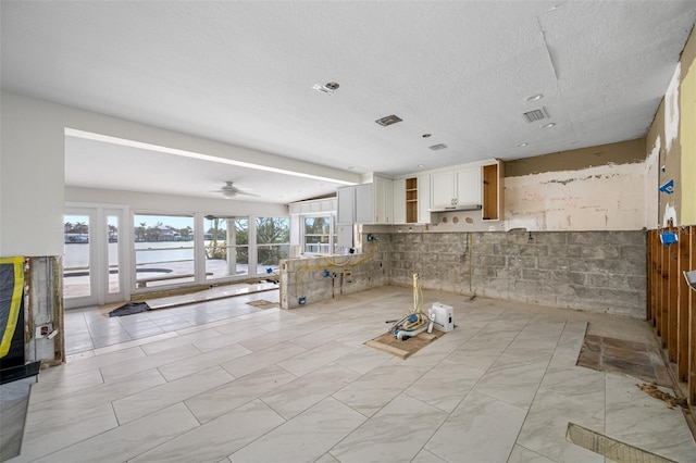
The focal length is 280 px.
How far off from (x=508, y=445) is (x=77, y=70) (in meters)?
4.22

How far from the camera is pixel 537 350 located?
3143 mm

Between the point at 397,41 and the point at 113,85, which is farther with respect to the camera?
the point at 113,85

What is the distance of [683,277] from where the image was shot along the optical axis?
2316 millimetres

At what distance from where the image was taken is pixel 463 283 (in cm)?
591

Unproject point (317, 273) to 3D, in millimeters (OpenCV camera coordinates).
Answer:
(-612, 827, 5477)

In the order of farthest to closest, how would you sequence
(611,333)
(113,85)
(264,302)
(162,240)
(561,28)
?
(162,240)
(264,302)
(611,333)
(113,85)
(561,28)

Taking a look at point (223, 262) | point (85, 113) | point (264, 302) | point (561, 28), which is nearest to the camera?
point (561, 28)

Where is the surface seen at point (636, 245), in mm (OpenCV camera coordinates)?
(4383, 206, 4207)

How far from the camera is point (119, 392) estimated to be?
240cm

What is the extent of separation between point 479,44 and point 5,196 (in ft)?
13.8

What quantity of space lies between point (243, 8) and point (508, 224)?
208 inches

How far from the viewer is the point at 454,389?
7.91ft

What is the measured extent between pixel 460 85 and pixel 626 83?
153 centimetres

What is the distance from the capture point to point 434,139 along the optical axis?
4.09m

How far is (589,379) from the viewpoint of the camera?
8.35ft

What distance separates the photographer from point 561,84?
2576 millimetres

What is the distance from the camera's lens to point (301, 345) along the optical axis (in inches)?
133

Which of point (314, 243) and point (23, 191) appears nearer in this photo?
point (23, 191)

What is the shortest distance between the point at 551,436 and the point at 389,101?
10.1ft

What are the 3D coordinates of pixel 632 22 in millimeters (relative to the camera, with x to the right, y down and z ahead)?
(1864, -1372, 1816)

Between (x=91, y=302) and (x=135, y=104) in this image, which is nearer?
(x=135, y=104)

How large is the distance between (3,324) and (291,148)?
3.63 metres
